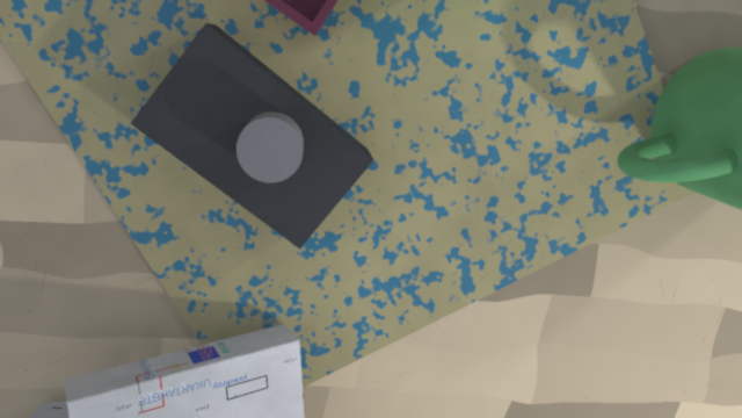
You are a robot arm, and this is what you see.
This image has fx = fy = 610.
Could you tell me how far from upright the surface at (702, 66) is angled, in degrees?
0 deg
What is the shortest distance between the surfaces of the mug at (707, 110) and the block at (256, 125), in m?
0.114 meters
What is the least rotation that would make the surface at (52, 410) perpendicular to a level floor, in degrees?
0 deg
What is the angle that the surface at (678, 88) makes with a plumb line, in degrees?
0 deg
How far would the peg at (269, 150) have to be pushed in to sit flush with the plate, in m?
0.021 meters
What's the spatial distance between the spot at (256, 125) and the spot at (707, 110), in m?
0.201 meters
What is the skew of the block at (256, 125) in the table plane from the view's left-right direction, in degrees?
40 deg
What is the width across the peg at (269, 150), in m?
0.027 meters
